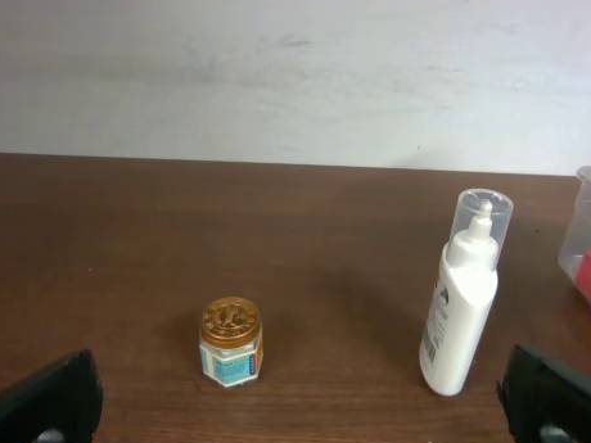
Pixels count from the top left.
Roughly how far is the plain pale wall at (280, 67) from pixel (355, 270) in the actual scene in centimeters? Leave out the unit. 31.5
If I'm looking through this camera, how far away is the plain pale wall at (280, 67) in centimeters? Leave out the unit. 57.0
If I drew a straight line from pixel (563, 251) to pixel (13, 364), how long would it be in centimeters? Leave out the unit. 48.7
Please give distance of pixel (325, 247) from pixel (580, 396). Give it in centimeters. Leave out the unit. 37.3
Pixel (355, 270) — depth in centimeters? Leave out the unit. 40.8
in the picture how much farther away pixel (325, 247) is than pixel (580, 396)
Give it in centimeters. Leave out the unit. 37.2
Depth difference? pixel (563, 251) vs. pixel (13, 364). Give it in centimeters. Leave out the unit. 9.4
For my depth test, please say which of pixel (231, 218) and pixel (14, 77) is the farther object. pixel (14, 77)
